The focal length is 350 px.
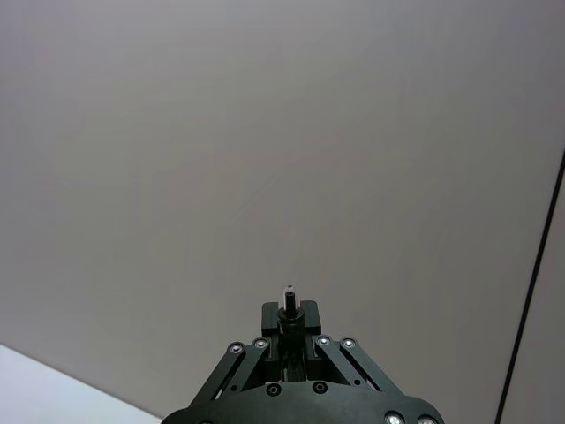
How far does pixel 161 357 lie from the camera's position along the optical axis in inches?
17.11

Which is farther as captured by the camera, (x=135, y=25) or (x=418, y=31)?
(x=135, y=25)

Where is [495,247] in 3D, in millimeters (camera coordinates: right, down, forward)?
(180, 30, 288)

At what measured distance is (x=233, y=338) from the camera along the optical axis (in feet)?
1.288

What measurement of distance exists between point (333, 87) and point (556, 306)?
0.262 m

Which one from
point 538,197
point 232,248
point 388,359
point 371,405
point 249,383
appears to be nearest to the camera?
point 371,405

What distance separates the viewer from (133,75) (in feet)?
1.359

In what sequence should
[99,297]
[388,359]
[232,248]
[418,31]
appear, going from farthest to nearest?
1. [99,297]
2. [232,248]
3. [388,359]
4. [418,31]

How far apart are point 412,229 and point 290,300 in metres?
0.207

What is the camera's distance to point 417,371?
32.0 centimetres

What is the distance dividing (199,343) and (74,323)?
209 mm

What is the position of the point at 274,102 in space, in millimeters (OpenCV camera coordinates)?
(-5, -110, 351)

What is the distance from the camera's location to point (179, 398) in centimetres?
43.0

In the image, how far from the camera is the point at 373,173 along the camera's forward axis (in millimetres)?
321

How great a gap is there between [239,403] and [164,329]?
1.224 feet

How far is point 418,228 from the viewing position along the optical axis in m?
0.310

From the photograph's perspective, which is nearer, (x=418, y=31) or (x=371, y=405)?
(x=371, y=405)

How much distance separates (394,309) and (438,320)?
0.038 metres

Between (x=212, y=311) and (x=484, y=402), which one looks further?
(x=212, y=311)

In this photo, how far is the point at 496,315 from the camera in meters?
0.292

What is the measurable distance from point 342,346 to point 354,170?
0.732ft

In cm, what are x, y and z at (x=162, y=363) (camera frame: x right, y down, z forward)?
(-14.8, 19.0, 43.5)

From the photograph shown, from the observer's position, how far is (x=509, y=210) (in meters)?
0.282
